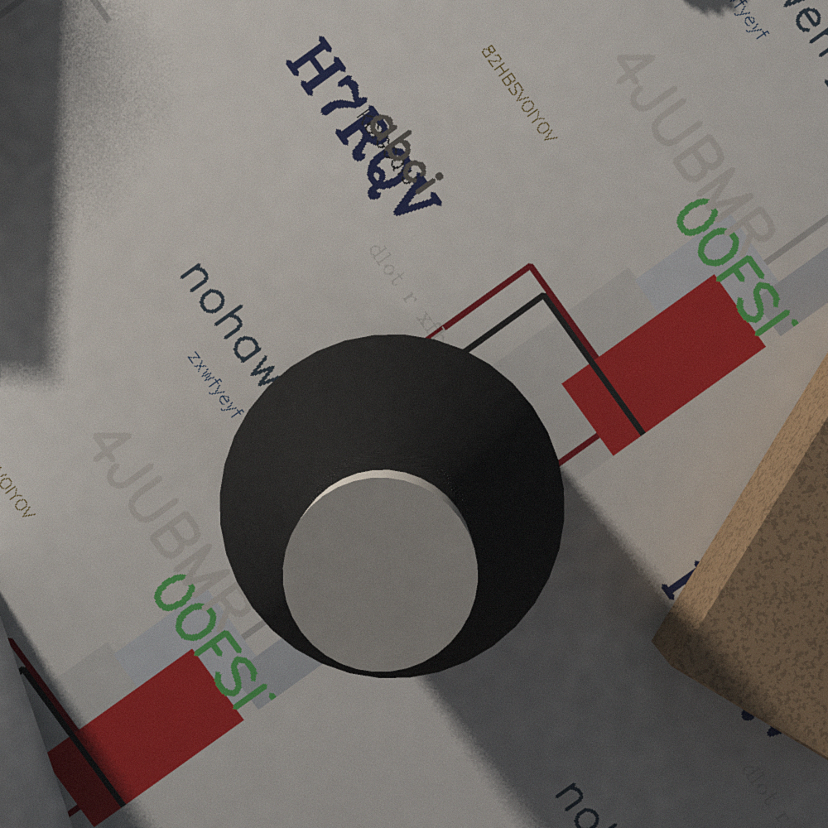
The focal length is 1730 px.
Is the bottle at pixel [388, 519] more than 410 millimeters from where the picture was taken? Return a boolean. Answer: False
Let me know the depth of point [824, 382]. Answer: 544 millimeters.
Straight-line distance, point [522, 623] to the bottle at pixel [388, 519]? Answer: 310 millimeters.
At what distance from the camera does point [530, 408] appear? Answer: 378 millimeters.
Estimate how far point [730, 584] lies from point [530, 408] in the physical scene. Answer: 167 millimeters.
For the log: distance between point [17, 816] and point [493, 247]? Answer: 231 millimeters.
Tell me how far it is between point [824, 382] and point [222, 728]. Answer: 224 millimeters.
